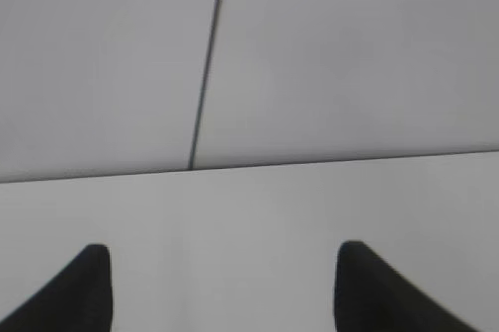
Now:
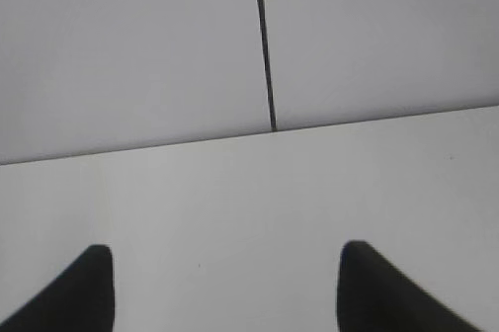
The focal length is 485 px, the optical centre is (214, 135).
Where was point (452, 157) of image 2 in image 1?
[353, 209]
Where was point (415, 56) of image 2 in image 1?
[330, 109]
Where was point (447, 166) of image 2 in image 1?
[349, 218]
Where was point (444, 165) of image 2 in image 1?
[347, 217]
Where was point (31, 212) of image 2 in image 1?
out of view
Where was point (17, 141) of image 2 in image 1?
out of view
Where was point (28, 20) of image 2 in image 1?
out of view
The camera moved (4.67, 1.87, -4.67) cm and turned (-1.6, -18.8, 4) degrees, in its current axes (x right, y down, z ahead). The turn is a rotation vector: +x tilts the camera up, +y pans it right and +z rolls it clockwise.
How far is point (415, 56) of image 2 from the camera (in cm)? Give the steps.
Match in image 1: (330, 109)
Lens distortion: small
With the camera's turn undone = (330, 109) rotated by (1.6, 18.8, -4) degrees = (517, 75)
Parallax in x = 517 − 415 = 102 px
Pixels from centre = 517 − 214 = 303 px
Depth = (focal length × move right − pixels from centre × move ahead) / parallax = (485 × 4.67 − 303 × (-4.67)) / 102 = (2264.95 − (-1415.01)) / 102 = 3679.96 / 102 = 36.1 cm
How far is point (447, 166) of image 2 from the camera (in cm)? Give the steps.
Match in image 1: (349, 218)
Lens distortion: small
With the camera's turn undone = (349, 218) rotated by (1.6, 18.8, -4) degrees = (551, 199)
Parallax in x = 551 − 447 = 104 px
Pixels from centre = 551 − 214 = 337 px
Depth = (focal length × move right − pixels from centre × move ahead) / parallax = (485 × 4.67 − 337 × (-4.67)) / 104 = (2264.95 − (-1573.79)) / 104 = 3838.74 / 104 = 36.9 cm
